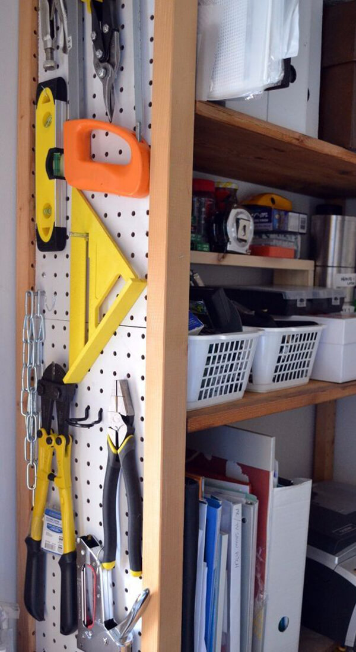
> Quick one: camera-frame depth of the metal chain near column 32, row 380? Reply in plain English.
The metal chain near column 32, row 380 lies at roughly 56.8 inches from the camera.
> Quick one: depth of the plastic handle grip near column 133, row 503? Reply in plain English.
The plastic handle grip near column 133, row 503 lies at roughly 49.3 inches from the camera.
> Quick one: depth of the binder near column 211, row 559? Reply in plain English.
The binder near column 211, row 559 lies at roughly 54.5 inches from the camera.
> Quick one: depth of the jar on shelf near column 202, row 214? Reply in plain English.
The jar on shelf near column 202, row 214 lies at roughly 62.3 inches from the camera.
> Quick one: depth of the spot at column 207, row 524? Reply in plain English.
The spot at column 207, row 524 lies at roughly 54.4 inches from the camera.
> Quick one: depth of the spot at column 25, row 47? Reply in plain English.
The spot at column 25, row 47 lies at roughly 55.7 inches from the camera.
